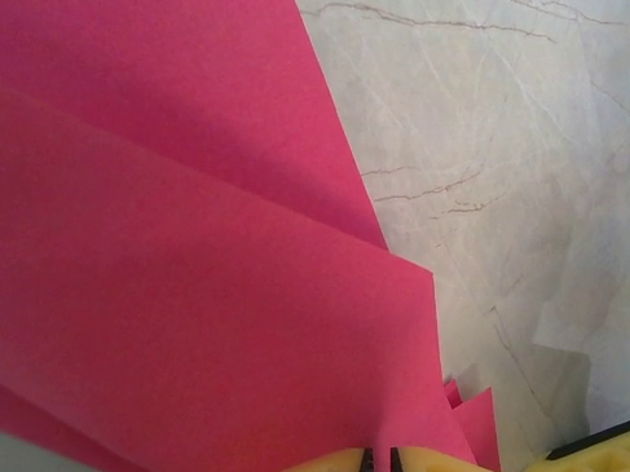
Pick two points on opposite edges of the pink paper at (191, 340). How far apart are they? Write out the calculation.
Physical size: about 4.0 cm
Edges: (138, 465), (253, 195)
Apparent size = sqrt((253 - 138)^2 + (465 - 195)^2) = 293 px
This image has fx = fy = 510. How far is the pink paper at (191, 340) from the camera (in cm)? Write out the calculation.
Depth = focal length * physical size / apparent size = 510 * 4.0 / 293 = 7.0 cm
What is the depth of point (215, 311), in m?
0.07
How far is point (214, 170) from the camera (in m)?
0.07
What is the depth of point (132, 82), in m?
0.06
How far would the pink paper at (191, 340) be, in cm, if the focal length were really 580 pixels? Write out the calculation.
Depth = focal length * physical size / apparent size = 580 * 4.0 / 293 = 7.9 cm
